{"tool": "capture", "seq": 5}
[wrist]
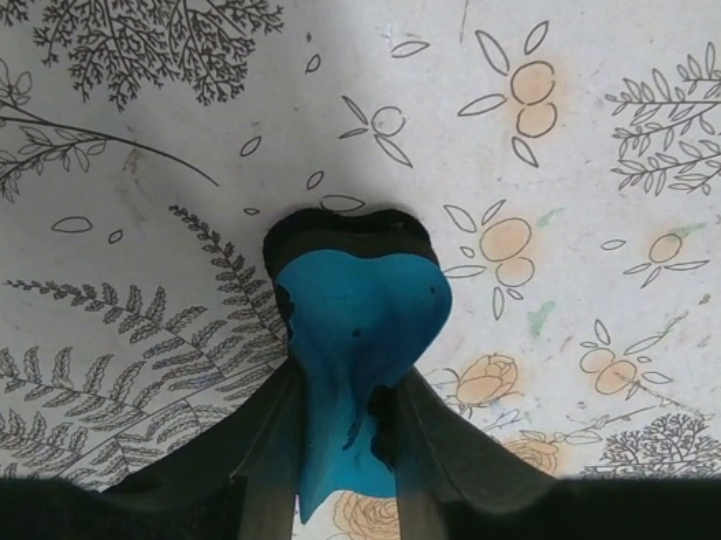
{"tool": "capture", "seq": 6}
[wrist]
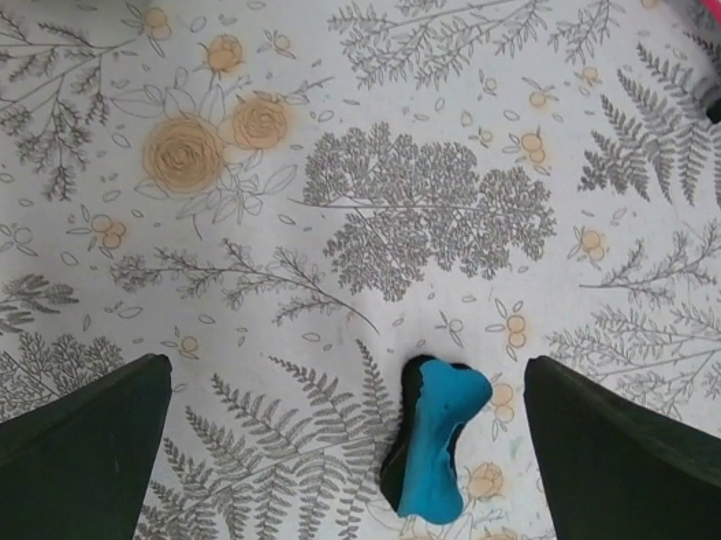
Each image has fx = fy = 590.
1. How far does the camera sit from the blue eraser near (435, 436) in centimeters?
The camera is 26.5cm from the blue eraser near (435, 436).
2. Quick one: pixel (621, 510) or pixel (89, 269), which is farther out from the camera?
I'd go with pixel (89, 269).
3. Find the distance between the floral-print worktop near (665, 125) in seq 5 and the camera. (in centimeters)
13.3cm.
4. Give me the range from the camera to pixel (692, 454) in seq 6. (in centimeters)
8.5cm from the camera.
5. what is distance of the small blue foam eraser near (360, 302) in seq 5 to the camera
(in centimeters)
11.9cm.
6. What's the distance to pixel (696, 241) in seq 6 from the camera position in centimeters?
31.6cm.
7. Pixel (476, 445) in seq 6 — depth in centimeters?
29.0cm, roughly.
